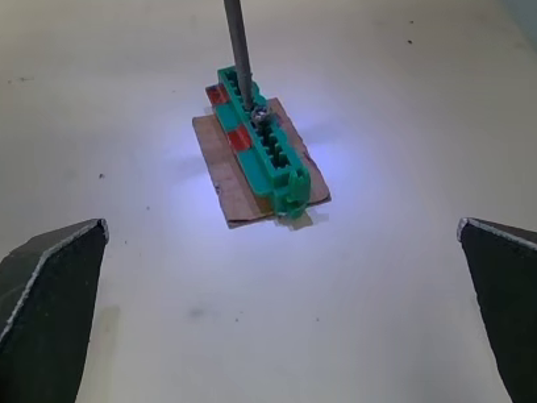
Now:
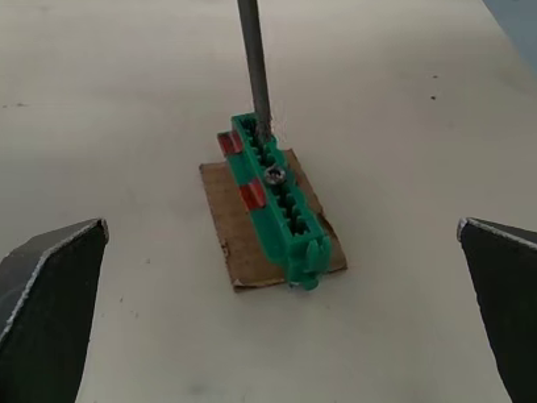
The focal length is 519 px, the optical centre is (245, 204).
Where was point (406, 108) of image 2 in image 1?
[384, 51]
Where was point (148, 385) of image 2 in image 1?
[153, 310]
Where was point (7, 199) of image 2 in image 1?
[18, 163]
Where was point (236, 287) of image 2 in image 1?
[229, 222]
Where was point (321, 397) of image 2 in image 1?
[309, 310]
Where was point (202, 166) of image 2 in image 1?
[194, 119]
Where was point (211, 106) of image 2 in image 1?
[200, 64]
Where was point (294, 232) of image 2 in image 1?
[276, 166]
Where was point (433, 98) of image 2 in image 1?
[411, 39]
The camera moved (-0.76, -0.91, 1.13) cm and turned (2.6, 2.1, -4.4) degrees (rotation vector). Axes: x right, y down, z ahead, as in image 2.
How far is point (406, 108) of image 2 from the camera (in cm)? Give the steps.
Match in image 1: (384, 51)
Lens distortion: small
With the camera's turn undone = (384, 51) rotated by (-2.6, -2.1, 4.4) degrees = (372, 88)
Disparity in x = 372 - 406 = -34 px
Pixels from centre = 372 - 245 = 127 px
Depth = (focal length * move right - pixels from centre * move ahead) / disparity = (519 * (-0.76) - 127 * 1.13) / (-34) = (-394.44 - 143.51) / (-34) = -537.95 / (-34) = 15.8 cm
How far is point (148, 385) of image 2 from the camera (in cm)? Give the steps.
Match in image 1: (153, 310)
Lens distortion: small
With the camera's turn undone = (153, 310) rotated by (-2.6, -2.1, 4.4) degrees = (123, 327)
Disparity in y = 327 - 385 = -58 px
Pixels from centre = 327 - 204 = 123 px
Depth = (focal length * move down - pixels from centre * move ahead) / disparity = (519 * (-0.91) - 123 * 1.13) / (-58) = (-472.29 - 138.99) / (-58) = -611.28 / (-58) = 10.5 cm
